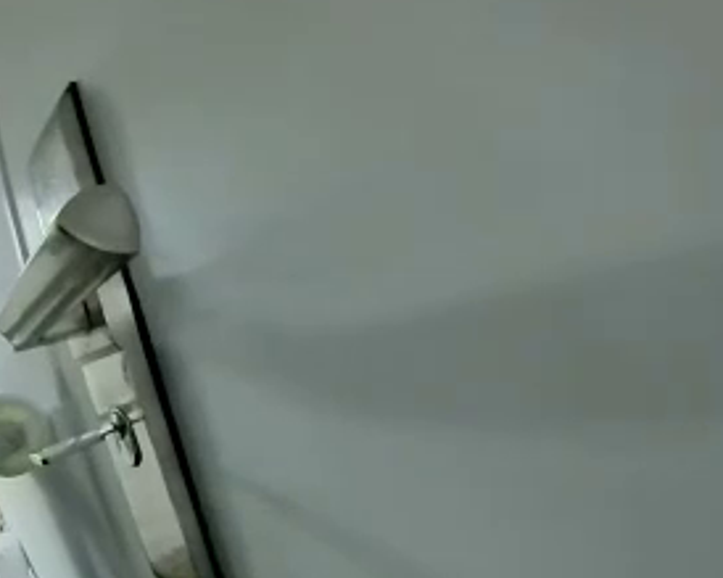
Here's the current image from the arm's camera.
Guess how far the point at (262,347) is from the lens. No need to be exact. Reply in plain English.

Estimated at 15 centimetres.

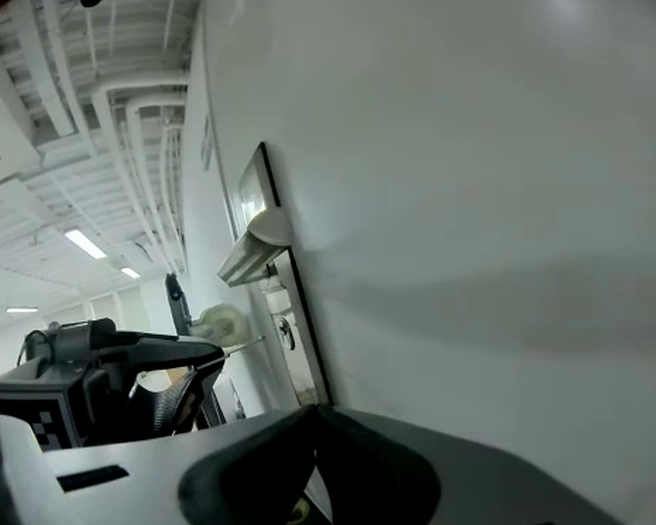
Guess how far the point at (484,141) is from the lens. No need to be exact. Reply in plain English.

Estimated at 7 centimetres.

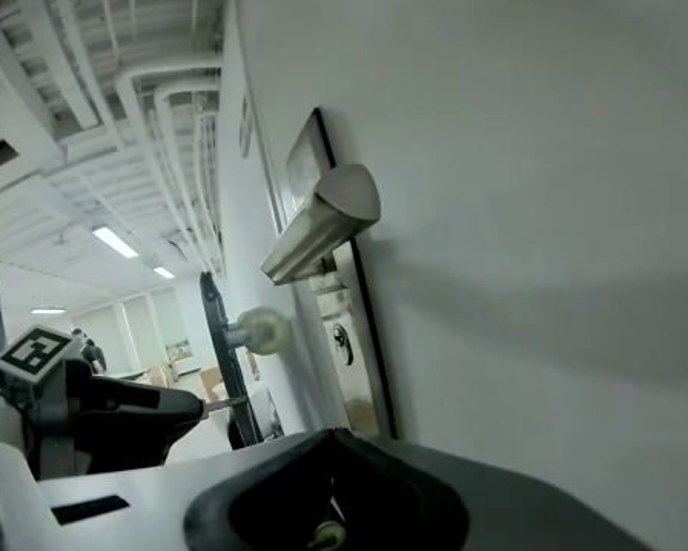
Guess how far the point at (455,137) is from the lens. No need to be exact. Reply in plain English.

Estimated at 9 centimetres.

